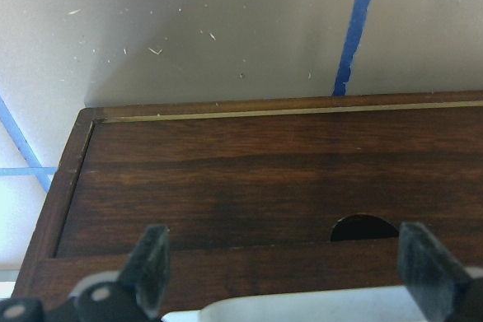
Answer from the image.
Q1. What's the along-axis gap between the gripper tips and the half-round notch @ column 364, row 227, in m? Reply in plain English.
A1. The axial distance from the jaws to the half-round notch @ column 364, row 227 is 0.045 meters.

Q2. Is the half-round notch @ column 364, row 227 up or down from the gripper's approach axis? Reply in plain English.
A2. In the gripper's frame, the vertical direction toward the half-round notch @ column 364, row 227 is down.

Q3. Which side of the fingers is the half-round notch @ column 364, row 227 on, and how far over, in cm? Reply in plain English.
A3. The horizontal offset in the image from the tool tip to the half-round notch @ column 364, row 227 is 4.6 centimeters right.

